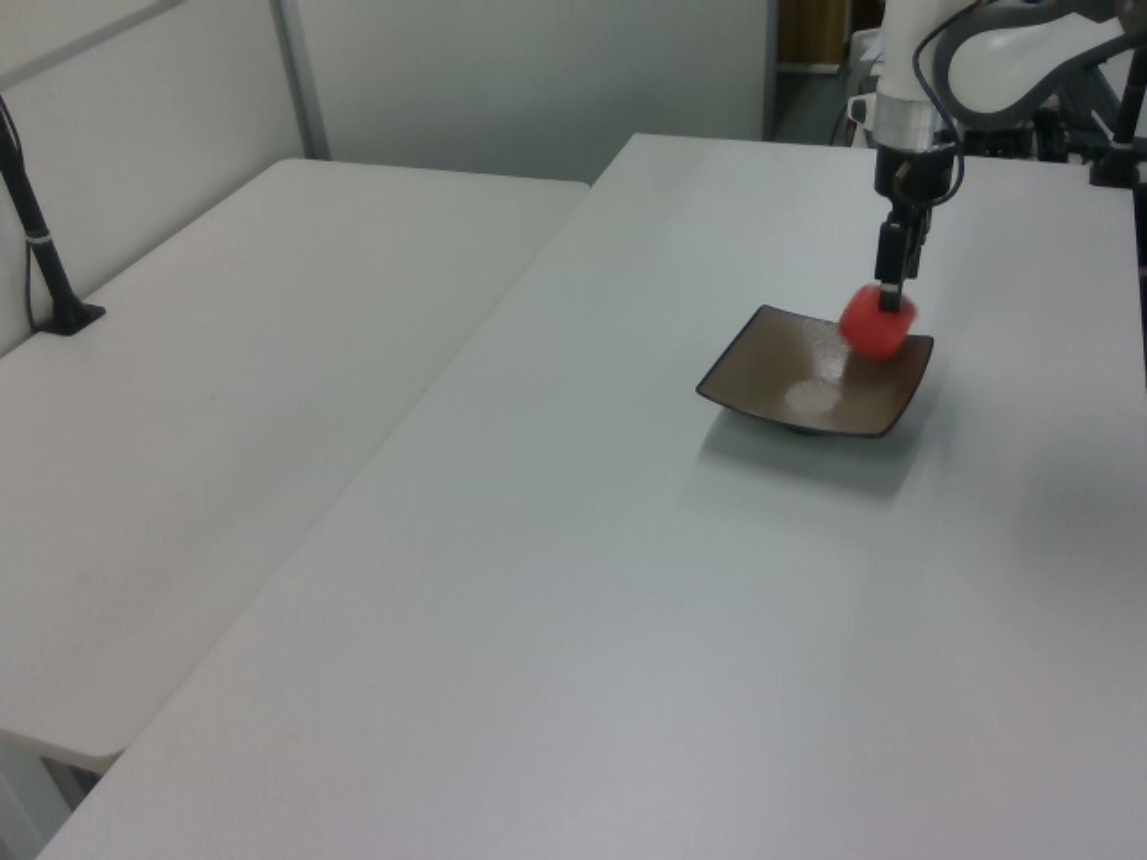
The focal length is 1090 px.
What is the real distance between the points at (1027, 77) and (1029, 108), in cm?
2.9
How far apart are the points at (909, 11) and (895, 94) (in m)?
0.076
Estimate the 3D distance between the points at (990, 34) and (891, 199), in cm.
22.5
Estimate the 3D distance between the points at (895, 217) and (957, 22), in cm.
19.3
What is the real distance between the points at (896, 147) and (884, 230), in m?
0.080
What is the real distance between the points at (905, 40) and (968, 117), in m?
0.121
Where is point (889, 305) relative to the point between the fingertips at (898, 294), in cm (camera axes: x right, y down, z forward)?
-2.2, 1.7, -4.4
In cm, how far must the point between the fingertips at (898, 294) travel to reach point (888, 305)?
5.3
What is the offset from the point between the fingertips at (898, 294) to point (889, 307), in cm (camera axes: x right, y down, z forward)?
-2.3, 1.9, -4.5
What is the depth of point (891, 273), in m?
1.106
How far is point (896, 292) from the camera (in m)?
1.128
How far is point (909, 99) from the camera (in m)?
1.033
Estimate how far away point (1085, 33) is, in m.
0.863
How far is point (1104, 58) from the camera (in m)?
0.868
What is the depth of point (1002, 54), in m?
0.890
